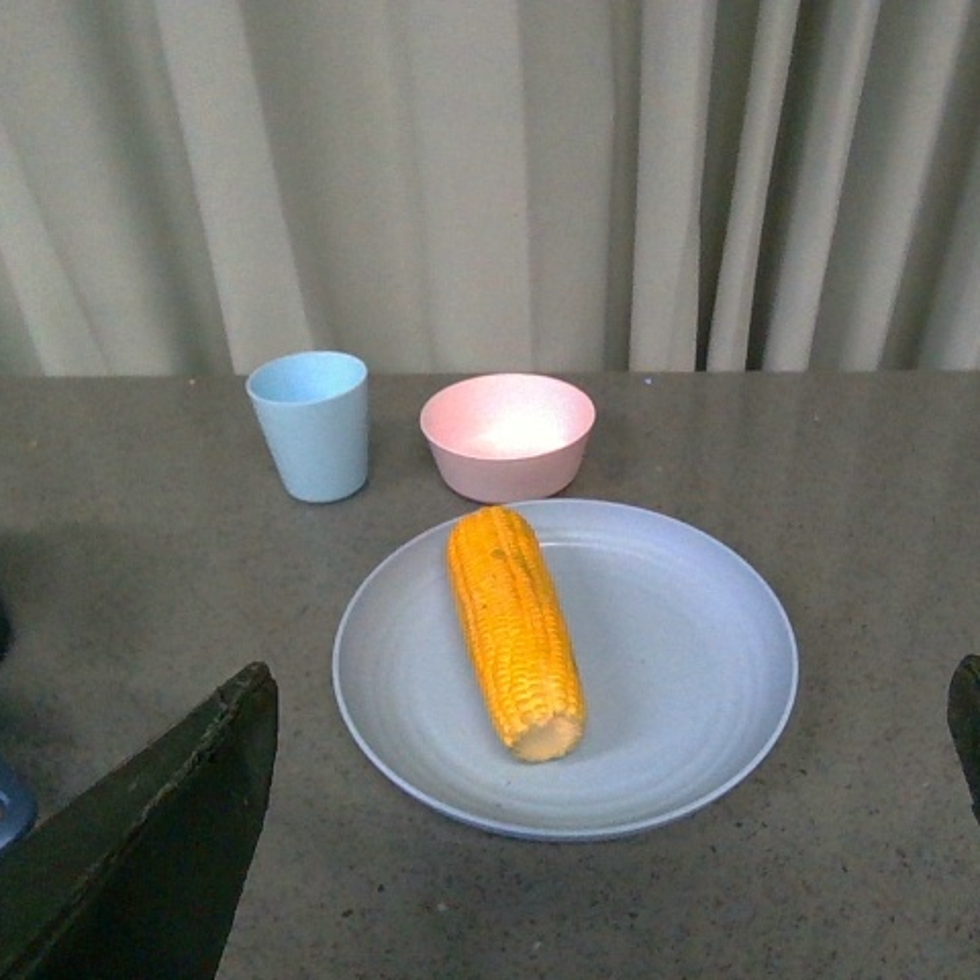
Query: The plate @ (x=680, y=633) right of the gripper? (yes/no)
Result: Yes.
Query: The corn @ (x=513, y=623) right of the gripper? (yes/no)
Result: No.
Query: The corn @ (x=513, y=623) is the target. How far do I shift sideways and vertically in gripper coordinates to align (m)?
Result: 0.023 m left, 0.165 m down.
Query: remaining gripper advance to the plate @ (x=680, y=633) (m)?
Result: Around 0.259 m.
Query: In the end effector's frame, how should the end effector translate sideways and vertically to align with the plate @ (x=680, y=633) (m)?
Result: 0.063 m right, 0.205 m down.
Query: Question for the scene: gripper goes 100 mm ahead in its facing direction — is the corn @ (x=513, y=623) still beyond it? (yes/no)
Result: Yes.
